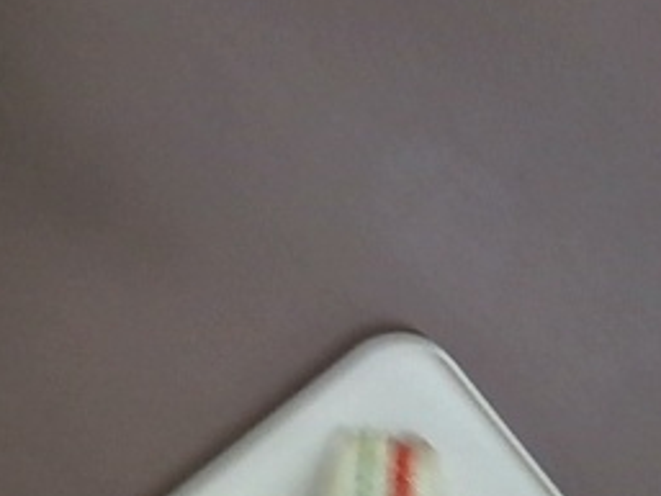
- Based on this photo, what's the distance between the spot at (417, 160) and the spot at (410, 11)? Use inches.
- They're about 2.9in apart.
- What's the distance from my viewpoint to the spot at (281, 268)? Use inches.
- I'd estimate 19.3in.
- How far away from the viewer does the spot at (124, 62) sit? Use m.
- Looks like 0.460m.
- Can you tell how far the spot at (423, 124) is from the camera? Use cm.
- 48.9cm or so.
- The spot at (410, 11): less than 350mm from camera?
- nope
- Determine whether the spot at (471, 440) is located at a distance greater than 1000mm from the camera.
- nope
